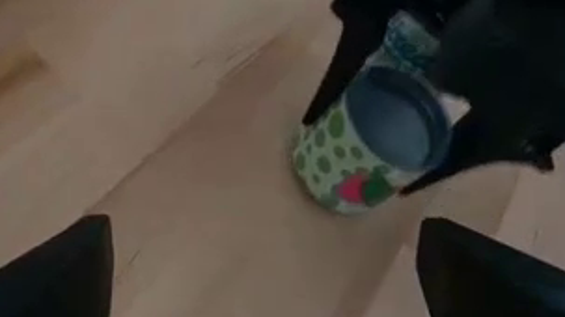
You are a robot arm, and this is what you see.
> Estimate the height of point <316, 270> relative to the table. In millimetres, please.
about 0 mm
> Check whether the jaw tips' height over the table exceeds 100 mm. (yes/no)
yes
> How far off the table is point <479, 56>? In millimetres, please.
about 144 mm
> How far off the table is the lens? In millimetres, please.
about 274 mm
